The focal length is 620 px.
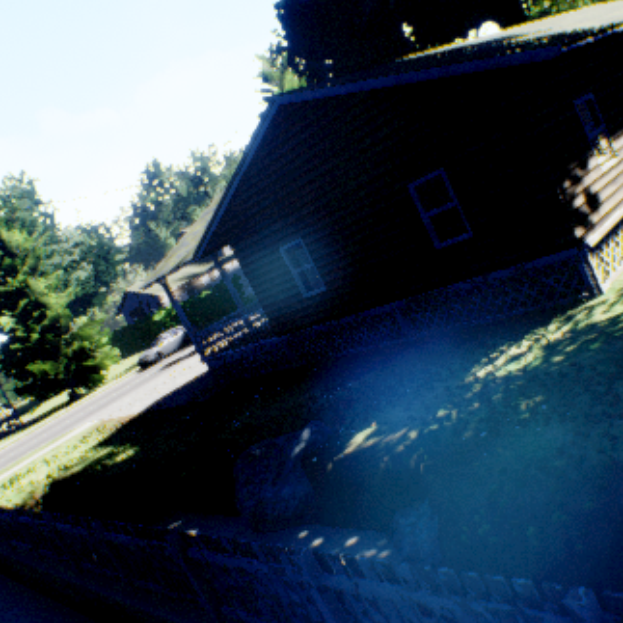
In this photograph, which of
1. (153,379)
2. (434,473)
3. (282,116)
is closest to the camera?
(434,473)

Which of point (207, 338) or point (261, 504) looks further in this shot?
point (207, 338)

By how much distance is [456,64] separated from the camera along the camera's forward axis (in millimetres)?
11156

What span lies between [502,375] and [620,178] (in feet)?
19.8

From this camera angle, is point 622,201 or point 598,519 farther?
point 622,201

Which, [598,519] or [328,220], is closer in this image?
[598,519]

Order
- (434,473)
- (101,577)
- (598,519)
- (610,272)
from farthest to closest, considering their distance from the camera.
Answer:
(610,272) > (101,577) > (434,473) > (598,519)

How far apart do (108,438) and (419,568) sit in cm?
2118

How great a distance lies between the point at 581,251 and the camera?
11.8 metres

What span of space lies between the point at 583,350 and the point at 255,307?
40.4m

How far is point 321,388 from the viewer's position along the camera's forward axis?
1546 centimetres

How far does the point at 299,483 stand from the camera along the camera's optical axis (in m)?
11.0

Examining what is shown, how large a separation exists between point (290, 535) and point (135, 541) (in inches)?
141

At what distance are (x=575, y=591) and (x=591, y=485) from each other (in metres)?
3.36

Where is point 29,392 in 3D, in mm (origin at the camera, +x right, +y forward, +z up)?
(-20652, 46106, -6037)

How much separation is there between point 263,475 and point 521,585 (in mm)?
8592

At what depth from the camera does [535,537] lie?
6.61 m

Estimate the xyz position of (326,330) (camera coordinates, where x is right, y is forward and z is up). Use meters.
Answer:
(0.47, 17.85, -0.58)

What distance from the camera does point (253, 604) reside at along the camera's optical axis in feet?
21.1

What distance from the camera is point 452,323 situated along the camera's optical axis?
14.6 m

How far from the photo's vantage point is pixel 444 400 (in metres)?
10.6

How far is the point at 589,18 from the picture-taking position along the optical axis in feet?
54.2

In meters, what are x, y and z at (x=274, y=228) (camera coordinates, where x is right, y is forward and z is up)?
(-1.00, 17.33, 2.29)
